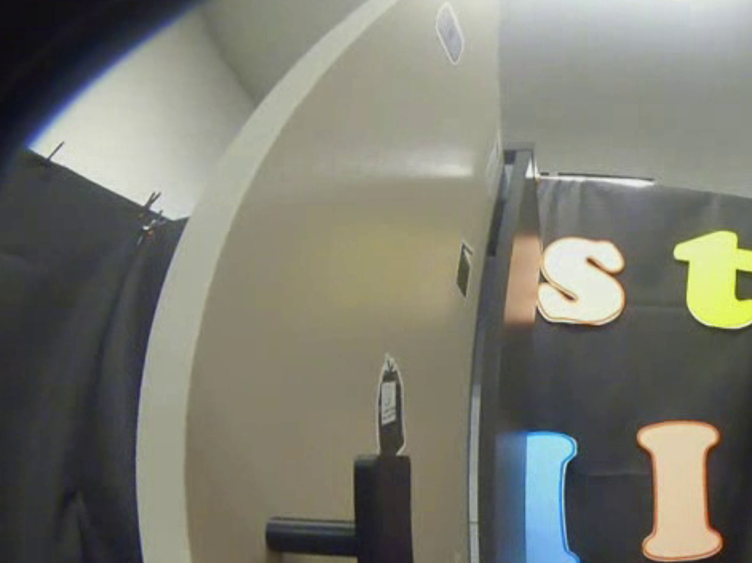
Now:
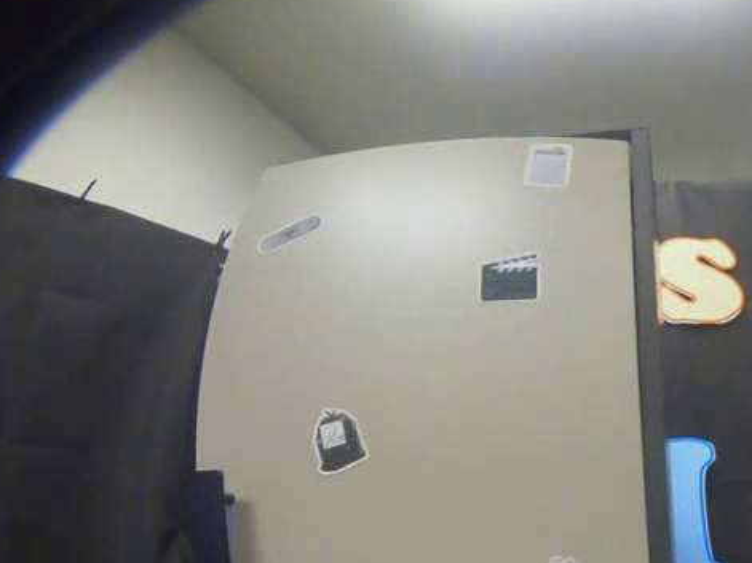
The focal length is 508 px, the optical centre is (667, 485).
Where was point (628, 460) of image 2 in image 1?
[463, 465]
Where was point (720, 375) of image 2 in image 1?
[590, 374]
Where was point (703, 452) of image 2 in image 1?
[565, 446]
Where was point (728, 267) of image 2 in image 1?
[615, 270]
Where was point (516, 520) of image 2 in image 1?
hidden
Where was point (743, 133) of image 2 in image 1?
[660, 139]
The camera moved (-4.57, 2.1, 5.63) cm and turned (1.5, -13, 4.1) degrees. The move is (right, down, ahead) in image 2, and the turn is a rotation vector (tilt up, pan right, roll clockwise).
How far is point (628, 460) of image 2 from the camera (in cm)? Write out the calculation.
In image 1: (463, 465)
Lens distortion: too large to triangulate
Estimated depth ~ 35.8 cm
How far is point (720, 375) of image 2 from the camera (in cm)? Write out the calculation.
In image 1: (590, 374)
Lens distortion: too large to triangulate
Estimated depth ~ 94.4 cm
